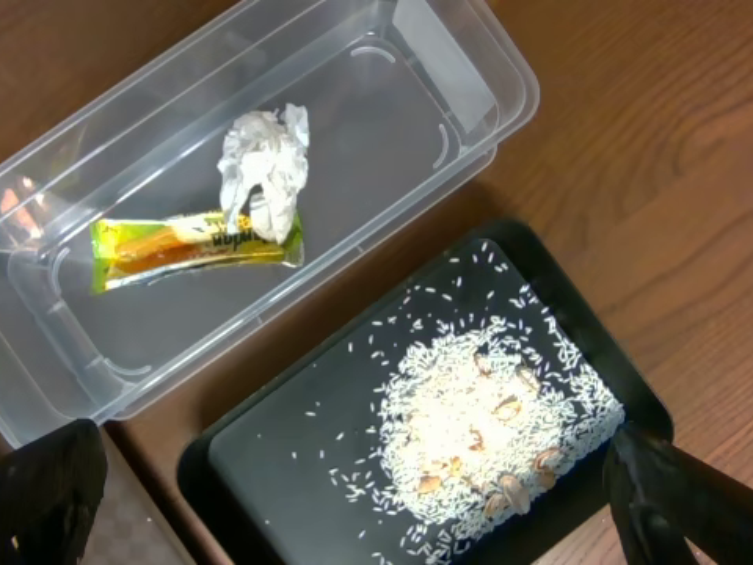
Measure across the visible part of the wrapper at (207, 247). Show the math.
Physical size ≈ 13.1 cm
Opposite edges: (95, 257), (301, 240)
Apparent size = √((301 − 95)² + (257 − 240)²) = 207 px
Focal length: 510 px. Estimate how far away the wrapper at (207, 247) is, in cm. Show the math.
Distance = focal length × physical size ÷ apparent size = 510 × 13.1 ÷ 207 = 32.3 cm
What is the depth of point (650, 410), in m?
0.329
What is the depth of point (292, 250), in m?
0.332
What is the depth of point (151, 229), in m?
0.320
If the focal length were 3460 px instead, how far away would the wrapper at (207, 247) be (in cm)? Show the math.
Distance = focal length × physical size ÷ apparent size = 3460 × 13.1 ÷ 207 = 219.0 cm
